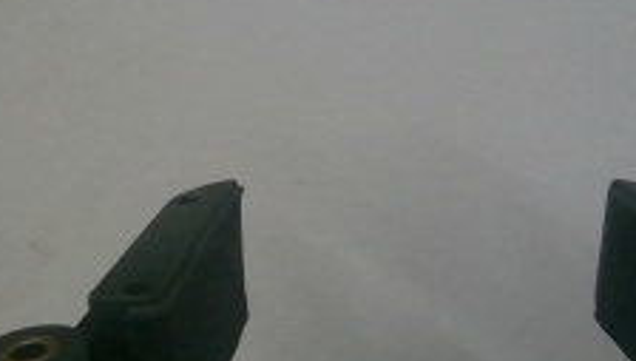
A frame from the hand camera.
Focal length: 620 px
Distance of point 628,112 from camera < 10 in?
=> yes
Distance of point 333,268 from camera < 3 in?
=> no
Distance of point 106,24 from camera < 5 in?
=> no
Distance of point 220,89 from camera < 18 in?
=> yes
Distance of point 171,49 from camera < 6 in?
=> no
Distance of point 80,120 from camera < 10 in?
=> yes
